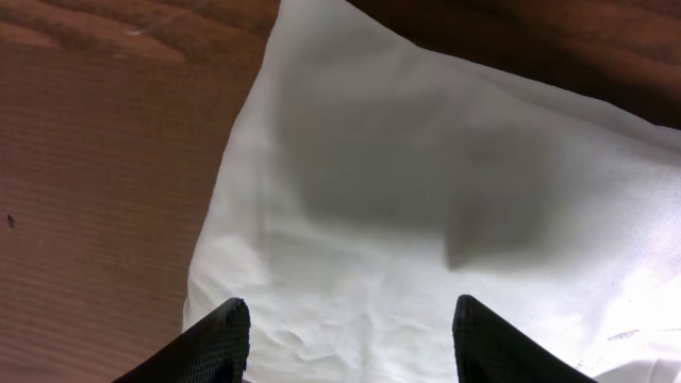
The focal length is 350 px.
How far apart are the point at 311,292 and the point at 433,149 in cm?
8.5

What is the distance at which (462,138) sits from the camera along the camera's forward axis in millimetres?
139

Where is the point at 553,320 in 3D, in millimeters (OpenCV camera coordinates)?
(91, 56, 149)

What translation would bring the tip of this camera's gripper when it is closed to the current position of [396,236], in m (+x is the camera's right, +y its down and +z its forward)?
(0.024, -0.014, 0.056)

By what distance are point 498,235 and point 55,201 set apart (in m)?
0.21

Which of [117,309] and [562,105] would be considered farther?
[117,309]

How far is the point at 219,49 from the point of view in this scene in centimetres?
14.5

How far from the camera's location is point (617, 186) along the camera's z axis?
0.13 metres

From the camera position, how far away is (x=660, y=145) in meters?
0.13

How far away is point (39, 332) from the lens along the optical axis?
19.5 centimetres

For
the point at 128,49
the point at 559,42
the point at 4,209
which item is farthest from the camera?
the point at 4,209

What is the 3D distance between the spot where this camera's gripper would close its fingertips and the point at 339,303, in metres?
0.07

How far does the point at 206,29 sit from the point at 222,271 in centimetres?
10.9

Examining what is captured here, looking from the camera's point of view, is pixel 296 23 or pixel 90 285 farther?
pixel 90 285

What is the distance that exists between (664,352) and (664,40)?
0.13m

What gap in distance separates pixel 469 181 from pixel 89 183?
7.02 inches

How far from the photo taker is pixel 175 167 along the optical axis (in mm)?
160

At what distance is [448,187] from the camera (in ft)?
0.47

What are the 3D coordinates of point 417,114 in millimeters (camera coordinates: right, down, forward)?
(30, -31, 139)

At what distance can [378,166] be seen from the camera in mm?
146

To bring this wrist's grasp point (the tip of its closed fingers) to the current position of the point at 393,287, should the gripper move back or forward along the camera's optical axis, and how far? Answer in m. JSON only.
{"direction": "forward", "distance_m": 0.061}

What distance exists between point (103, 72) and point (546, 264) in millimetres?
209

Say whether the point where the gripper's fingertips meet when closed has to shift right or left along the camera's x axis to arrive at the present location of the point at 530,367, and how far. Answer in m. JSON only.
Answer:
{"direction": "right", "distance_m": 0.033}

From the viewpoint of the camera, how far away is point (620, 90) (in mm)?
130

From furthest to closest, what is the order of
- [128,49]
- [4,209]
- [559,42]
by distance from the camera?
[4,209], [128,49], [559,42]

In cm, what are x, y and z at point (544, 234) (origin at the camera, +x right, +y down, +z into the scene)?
(8.1, 1.7, 13.9)

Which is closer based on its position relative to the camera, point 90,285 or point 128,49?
point 128,49
